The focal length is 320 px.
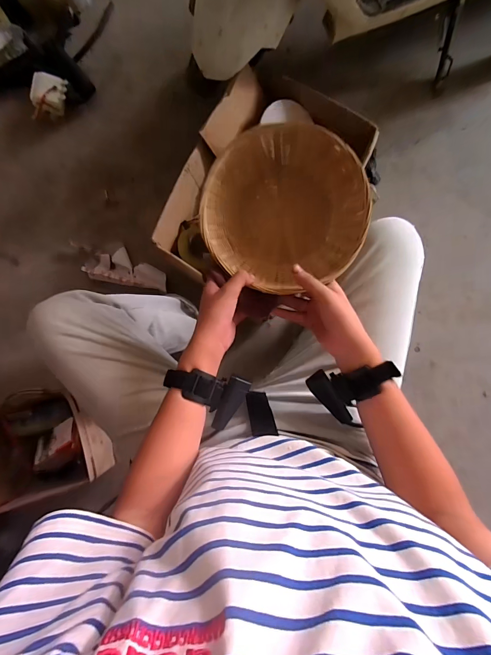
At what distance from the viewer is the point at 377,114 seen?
0.969 metres

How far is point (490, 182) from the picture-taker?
0.931 m

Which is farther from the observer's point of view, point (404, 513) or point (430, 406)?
point (430, 406)

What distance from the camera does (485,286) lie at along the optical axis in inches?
36.52

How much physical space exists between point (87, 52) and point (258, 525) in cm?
147.6

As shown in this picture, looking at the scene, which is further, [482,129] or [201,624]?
[482,129]

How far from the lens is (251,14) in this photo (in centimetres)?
69.4

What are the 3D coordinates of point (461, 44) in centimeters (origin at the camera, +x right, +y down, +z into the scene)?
(61.2, -80.2, 92.3)

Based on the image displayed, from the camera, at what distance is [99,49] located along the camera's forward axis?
108.1 centimetres

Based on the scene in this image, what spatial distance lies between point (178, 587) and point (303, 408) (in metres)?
0.322

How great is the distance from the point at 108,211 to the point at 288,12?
69.0 cm

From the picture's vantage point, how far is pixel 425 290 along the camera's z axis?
3.041ft

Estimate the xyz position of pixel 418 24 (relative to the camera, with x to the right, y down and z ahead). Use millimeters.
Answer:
(491, -863, 924)

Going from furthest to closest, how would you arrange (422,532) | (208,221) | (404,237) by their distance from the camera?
(404,237), (208,221), (422,532)

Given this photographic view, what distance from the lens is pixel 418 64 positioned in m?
0.952

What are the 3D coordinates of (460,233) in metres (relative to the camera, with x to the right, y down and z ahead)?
(0.624, -0.273, 0.942)

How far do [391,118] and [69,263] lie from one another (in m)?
1.066

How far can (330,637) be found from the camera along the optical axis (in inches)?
6.04

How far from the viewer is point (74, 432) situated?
0.817m

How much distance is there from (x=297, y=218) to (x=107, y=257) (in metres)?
0.715

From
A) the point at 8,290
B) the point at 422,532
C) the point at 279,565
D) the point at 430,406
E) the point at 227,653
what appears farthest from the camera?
the point at 8,290

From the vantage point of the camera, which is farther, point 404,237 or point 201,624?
point 404,237

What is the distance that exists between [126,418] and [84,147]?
3.190 ft
